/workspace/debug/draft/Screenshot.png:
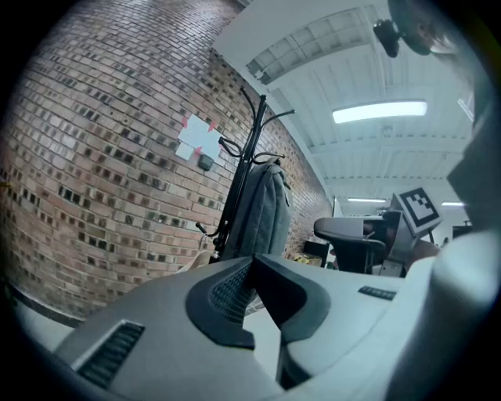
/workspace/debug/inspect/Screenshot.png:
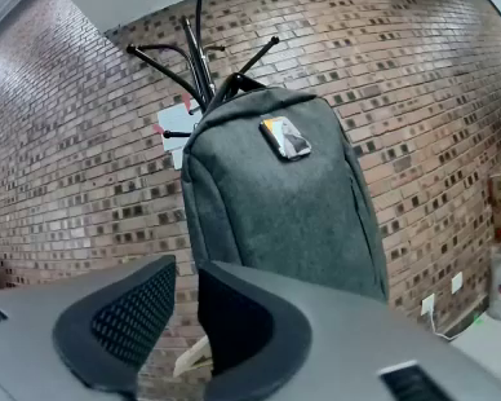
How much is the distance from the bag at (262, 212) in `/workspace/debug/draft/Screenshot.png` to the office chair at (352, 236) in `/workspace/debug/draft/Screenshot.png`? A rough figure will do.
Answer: I get 0.2 m.
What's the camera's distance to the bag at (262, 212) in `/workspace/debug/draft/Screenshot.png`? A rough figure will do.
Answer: Roughly 0.3 m from the viewpoint.
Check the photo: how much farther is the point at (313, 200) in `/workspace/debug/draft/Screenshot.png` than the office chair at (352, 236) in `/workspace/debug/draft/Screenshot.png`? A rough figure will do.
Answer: 2.3 m more distance.
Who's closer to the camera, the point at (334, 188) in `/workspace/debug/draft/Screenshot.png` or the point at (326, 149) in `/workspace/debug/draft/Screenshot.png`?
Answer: Should be the point at (326, 149) in `/workspace/debug/draft/Screenshot.png`.
